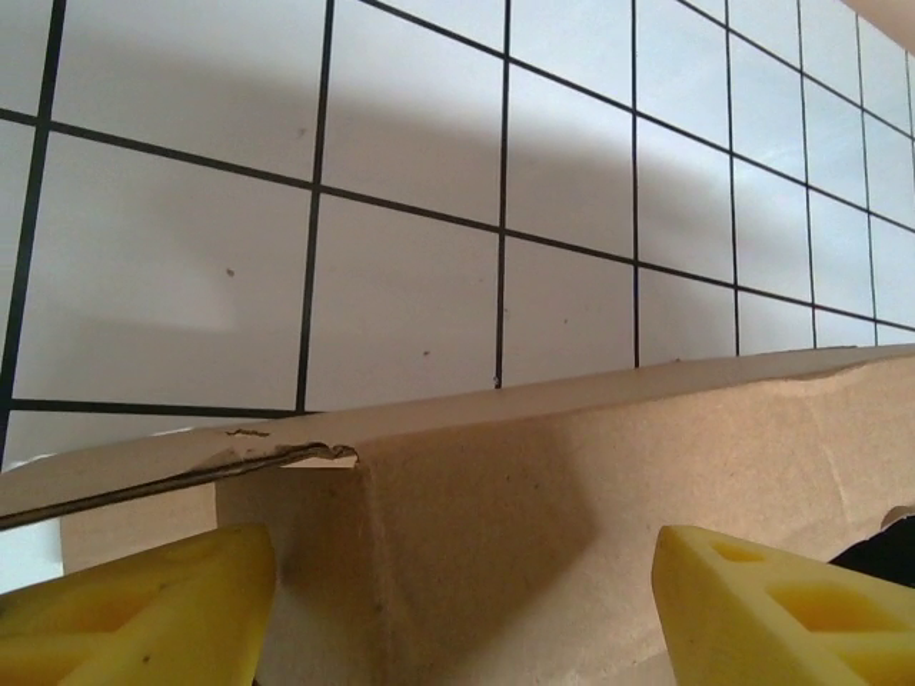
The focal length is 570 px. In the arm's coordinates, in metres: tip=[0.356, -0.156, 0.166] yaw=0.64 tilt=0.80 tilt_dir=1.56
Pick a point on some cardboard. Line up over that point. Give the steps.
Cardboard: pixel (468, 542)
Where the gripper would land: (463, 552)
Offset right in the picture ≈ -0.002 m
Offset up in the picture ≈ 0.003 m
Picture right, in the arm's axes = (cos(yaw), sin(yaw)) = (cos(0.64), sin(0.64)) = (0.802, 0.597)
Picture up, in the arm's axes = (-sin(yaw), cos(yaw)) = (-0.597, 0.802)
Move = offset right · picture right + offset up · picture up = -0.002 · (0.802, 0.597) + 0.003 · (-0.597, 0.802) = (-0.003, 0.001) m
New position = tip + move = (0.356, -0.156) + (-0.003, 0.001) = (0.353, -0.155) m
Distance to move = √((-0.003)² + 0.001²) = 0.003 m
Lined up before the move (within 0.02 m)? 0.003 < 0.02, so yes
